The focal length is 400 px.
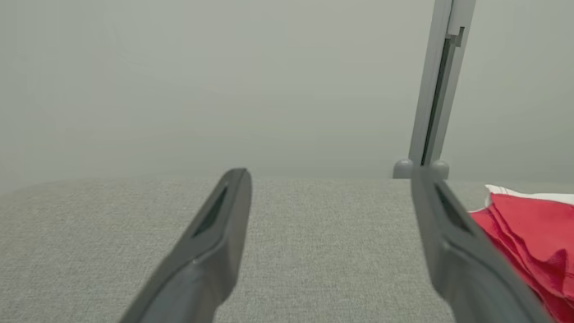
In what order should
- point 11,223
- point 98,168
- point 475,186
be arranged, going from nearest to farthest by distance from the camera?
1. point 11,223
2. point 475,186
3. point 98,168

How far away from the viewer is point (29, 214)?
40.9cm

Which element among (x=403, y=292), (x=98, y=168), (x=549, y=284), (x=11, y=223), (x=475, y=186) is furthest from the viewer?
(x=98, y=168)

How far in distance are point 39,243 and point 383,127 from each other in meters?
0.574

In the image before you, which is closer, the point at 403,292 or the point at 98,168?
the point at 403,292

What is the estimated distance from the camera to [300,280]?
0.303 m

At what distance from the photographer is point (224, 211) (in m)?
0.088

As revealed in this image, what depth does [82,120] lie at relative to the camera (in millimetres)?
781

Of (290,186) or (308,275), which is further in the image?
(290,186)

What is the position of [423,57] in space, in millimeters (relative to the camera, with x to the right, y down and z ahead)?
(244, -188, 695)

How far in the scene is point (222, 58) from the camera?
716 millimetres

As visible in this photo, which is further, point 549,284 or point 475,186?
point 475,186

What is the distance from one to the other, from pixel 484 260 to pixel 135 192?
424 mm

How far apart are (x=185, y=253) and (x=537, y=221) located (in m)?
0.308

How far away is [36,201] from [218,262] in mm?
430

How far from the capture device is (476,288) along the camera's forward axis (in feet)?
0.223

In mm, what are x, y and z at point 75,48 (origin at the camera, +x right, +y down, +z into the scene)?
(-355, -191, 719)

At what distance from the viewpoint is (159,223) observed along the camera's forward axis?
382mm

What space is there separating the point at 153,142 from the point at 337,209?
0.502m

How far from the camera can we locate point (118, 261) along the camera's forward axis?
1.091ft

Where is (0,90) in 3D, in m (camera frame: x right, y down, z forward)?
(-0.500, -0.125, 0.760)

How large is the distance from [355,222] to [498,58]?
0.509 metres

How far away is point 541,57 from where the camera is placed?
68.0 centimetres
